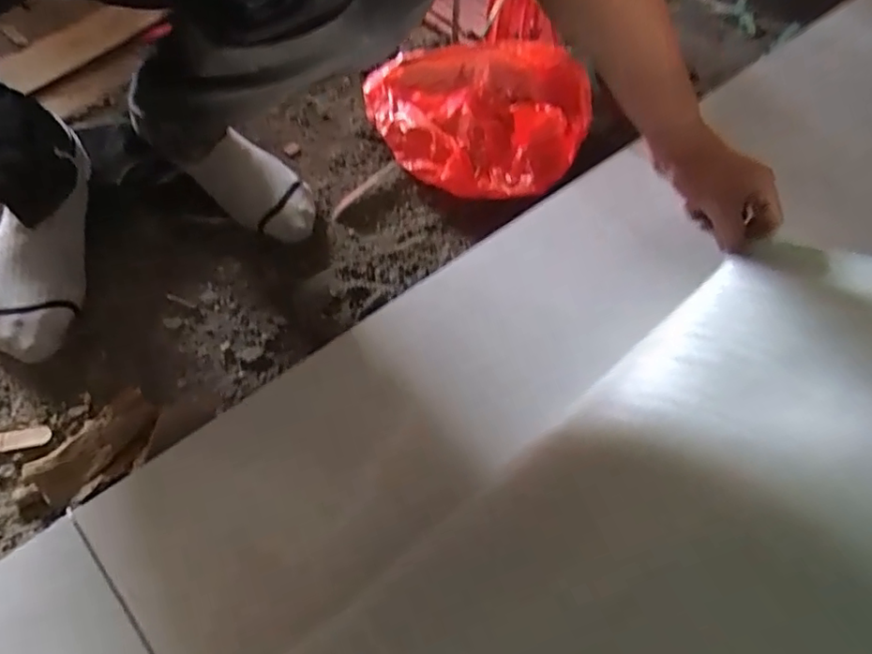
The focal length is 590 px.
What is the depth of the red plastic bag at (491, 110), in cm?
79.6
